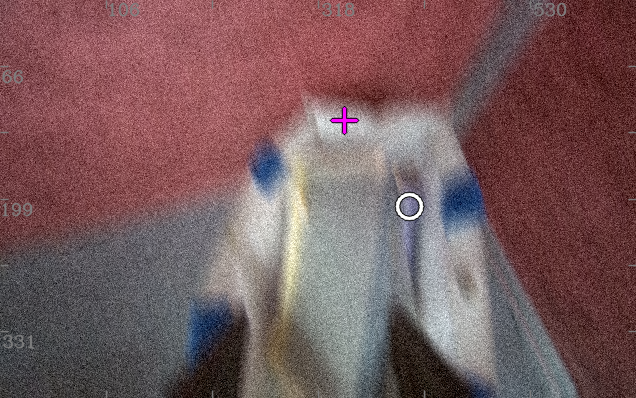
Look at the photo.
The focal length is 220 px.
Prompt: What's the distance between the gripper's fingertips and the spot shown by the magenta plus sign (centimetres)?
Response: I'd put it at 19.3cm.

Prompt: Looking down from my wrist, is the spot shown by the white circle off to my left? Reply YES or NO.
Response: NO.

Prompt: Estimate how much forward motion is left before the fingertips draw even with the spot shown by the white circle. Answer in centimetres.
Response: 13.5cm more.

